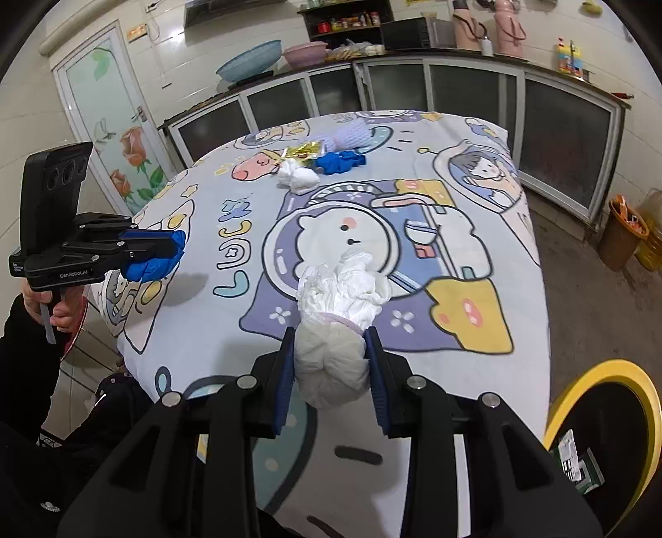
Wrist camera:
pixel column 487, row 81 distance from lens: 788 millimeters
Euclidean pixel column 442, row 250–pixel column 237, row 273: 227 millimeters
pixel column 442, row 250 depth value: 242 millimeters
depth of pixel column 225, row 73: 1266 millimeters
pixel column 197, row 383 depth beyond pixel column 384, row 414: 113 millimeters
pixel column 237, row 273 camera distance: 281 millimeters
